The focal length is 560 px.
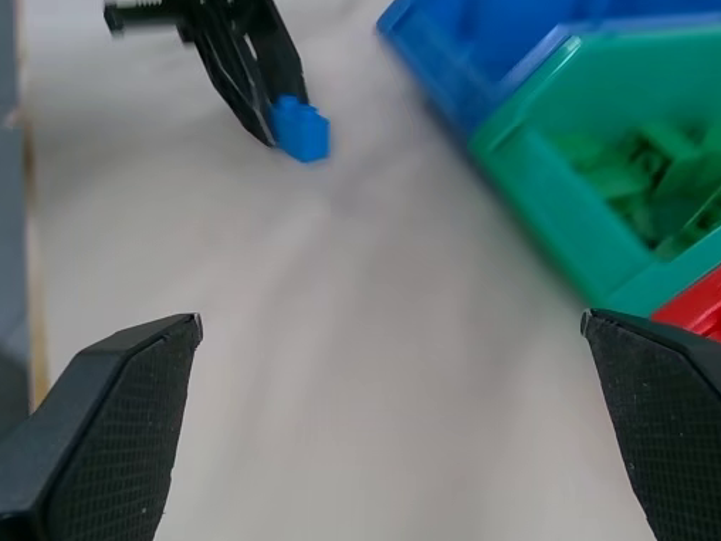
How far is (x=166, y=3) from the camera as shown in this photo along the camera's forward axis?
11.03 inches

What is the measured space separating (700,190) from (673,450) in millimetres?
259

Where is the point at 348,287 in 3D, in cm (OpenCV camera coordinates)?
(-0.5, 0.7, 24.4)

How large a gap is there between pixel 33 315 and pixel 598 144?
265 mm

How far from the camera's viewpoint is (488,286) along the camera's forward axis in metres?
0.249

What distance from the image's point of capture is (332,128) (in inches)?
12.60

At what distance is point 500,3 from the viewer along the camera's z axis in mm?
344

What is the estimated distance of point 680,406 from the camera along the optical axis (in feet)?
0.239

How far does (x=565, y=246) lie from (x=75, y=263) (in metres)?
0.207

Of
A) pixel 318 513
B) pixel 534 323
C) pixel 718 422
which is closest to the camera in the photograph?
pixel 718 422

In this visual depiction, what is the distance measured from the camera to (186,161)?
291 mm

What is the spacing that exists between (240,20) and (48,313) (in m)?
0.165

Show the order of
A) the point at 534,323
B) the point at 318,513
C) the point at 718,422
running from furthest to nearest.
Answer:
the point at 534,323, the point at 318,513, the point at 718,422

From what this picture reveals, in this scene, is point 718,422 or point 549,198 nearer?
point 718,422

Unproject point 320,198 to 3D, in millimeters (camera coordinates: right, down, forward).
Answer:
(-20, -36, 281)

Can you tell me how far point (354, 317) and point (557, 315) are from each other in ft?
0.286

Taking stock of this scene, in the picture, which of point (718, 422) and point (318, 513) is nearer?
point (718, 422)

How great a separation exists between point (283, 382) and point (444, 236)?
107 millimetres

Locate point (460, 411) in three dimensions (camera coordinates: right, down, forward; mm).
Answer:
(37, 52, 208)

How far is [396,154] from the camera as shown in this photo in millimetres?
309

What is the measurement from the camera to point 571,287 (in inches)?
9.85

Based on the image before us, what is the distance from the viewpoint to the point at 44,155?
0.940 feet

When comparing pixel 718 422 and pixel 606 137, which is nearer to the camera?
pixel 718 422
